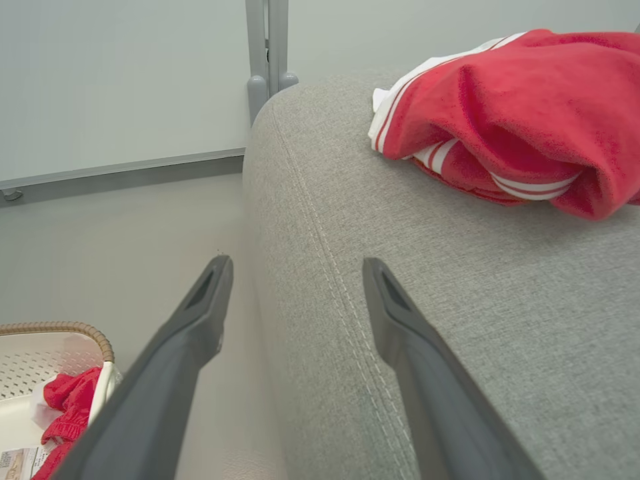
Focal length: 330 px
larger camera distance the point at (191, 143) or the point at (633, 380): point at (191, 143)
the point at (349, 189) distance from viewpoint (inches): 9.7
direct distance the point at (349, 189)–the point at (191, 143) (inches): 22.6
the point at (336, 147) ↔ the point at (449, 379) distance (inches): 9.3
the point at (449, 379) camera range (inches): 2.8
